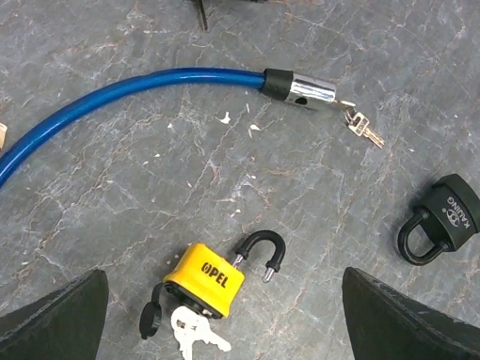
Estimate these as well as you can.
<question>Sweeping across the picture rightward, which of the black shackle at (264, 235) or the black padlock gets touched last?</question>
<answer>the black padlock</answer>
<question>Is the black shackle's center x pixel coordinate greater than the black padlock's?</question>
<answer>no</answer>
